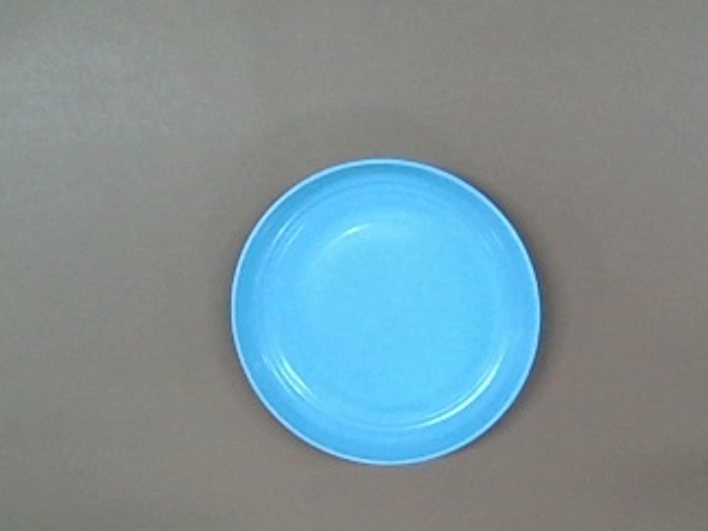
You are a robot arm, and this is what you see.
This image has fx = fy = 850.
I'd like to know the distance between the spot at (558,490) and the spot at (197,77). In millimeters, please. Roughly 360 millimeters.
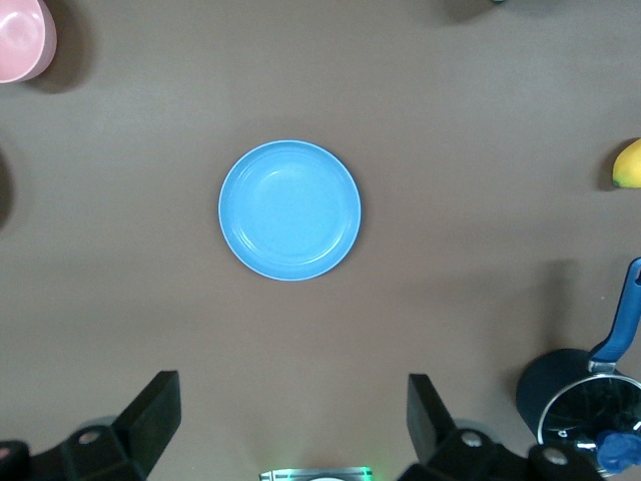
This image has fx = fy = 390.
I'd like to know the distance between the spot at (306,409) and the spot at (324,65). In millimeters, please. Roughly 524 millimeters.
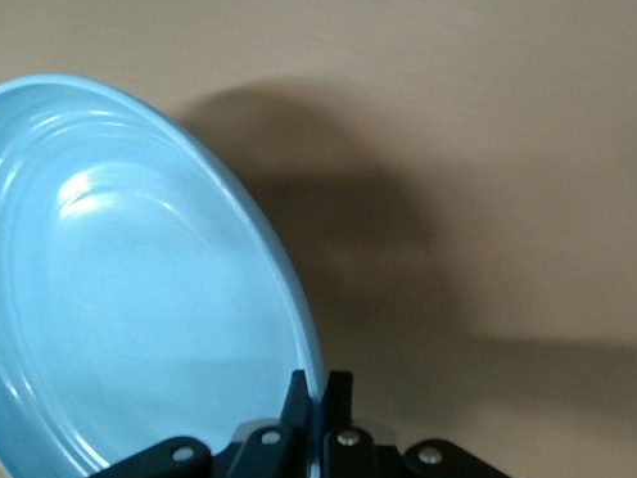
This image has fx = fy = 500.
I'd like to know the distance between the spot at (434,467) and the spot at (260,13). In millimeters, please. Roughly 162 millimeters.
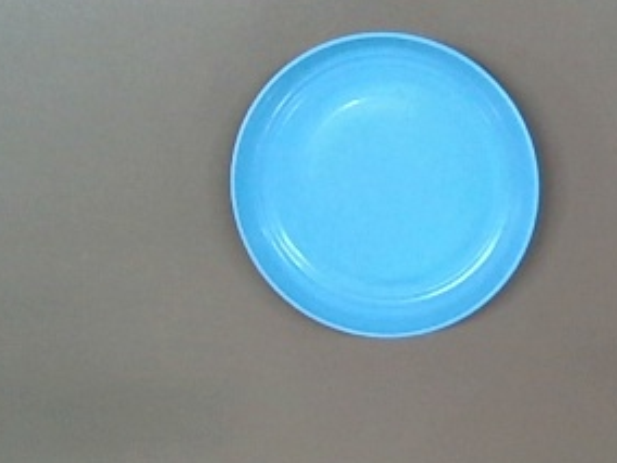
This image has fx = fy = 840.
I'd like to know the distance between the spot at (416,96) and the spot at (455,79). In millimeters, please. Roughly 28 millimeters.
